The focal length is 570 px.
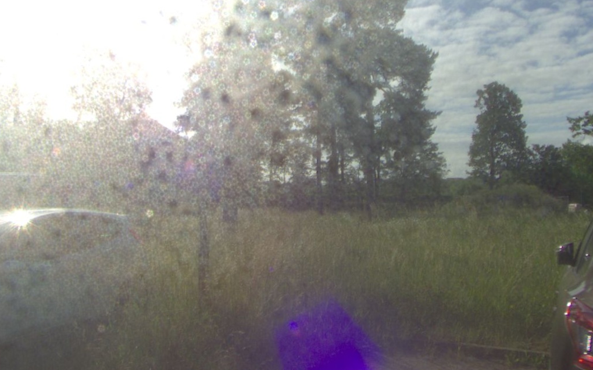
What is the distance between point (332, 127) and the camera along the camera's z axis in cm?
5570

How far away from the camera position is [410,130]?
4648 centimetres

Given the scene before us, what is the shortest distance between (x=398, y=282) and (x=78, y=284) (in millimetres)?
3861

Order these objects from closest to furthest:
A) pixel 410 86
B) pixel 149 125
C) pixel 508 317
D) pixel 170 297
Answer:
pixel 170 297
pixel 508 317
pixel 410 86
pixel 149 125

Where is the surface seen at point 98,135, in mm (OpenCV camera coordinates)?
(-24099, -5904, 67511)

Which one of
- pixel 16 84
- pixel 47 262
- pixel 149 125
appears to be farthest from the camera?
pixel 149 125

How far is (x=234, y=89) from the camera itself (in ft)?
60.0

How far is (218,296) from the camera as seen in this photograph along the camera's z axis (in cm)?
567

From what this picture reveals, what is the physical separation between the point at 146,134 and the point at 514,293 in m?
59.5

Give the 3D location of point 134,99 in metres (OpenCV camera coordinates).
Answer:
(-18.23, -9.37, 63.01)

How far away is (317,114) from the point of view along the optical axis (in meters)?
50.1

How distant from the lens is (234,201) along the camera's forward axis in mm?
18053

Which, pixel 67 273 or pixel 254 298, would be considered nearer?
pixel 254 298

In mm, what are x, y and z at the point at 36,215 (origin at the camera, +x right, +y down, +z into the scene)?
(-2807, 318, 5900)

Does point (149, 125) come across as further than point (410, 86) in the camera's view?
Yes

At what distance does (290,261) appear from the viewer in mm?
5408

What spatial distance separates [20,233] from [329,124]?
5503 cm

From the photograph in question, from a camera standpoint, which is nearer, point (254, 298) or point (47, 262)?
point (254, 298)

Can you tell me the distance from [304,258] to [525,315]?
2474mm

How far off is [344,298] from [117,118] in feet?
217

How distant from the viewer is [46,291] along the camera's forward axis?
5.65 meters

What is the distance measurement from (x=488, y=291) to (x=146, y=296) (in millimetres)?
4309

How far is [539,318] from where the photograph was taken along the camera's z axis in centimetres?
643
